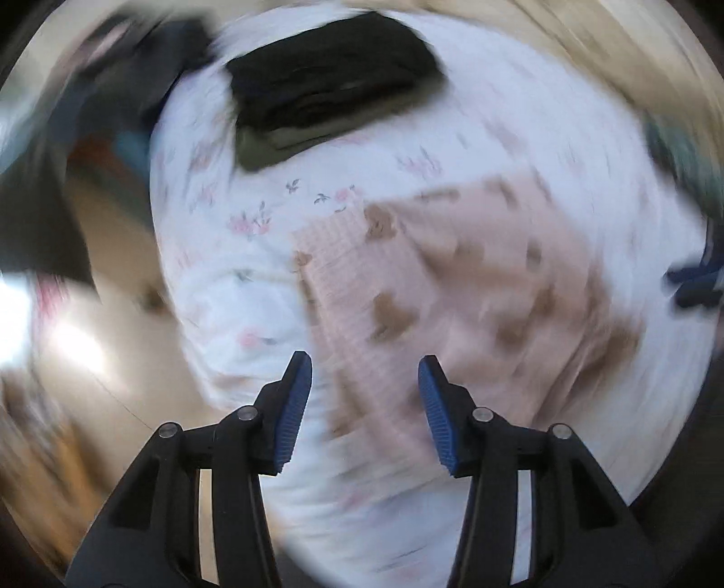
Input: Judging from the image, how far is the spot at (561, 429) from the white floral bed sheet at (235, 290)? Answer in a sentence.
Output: As the crow flies, the spot at (561, 429) to the white floral bed sheet at (235, 290) is 0.260 m.
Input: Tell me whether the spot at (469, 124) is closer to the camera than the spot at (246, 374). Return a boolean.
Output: false
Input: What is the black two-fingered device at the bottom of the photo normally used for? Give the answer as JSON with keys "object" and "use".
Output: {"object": "gripper", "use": "grasping, holding and moving objects"}
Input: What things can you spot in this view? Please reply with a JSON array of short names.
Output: ["black gripper with blue-grey fingertips", "pink garment with brown patches", "folded dark cloth", "white floral sheet", "shiny beige floor"]
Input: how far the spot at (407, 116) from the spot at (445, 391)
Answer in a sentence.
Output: The real-world distance between the spot at (407, 116) and the spot at (445, 391) is approximately 0.373 m.
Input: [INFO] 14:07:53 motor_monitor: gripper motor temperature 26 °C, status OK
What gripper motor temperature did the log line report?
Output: 26 °C
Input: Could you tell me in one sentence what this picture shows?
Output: A two-fingered gripper is held over a white floral cloth surface, where a pink garment with brown patches lies spread out near a folded dark green and black bundle of cloth.
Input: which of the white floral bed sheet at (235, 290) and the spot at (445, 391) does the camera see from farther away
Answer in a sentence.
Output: Seen from the camera, of the white floral bed sheet at (235, 290) and the spot at (445, 391) the further one is the white floral bed sheet at (235, 290).
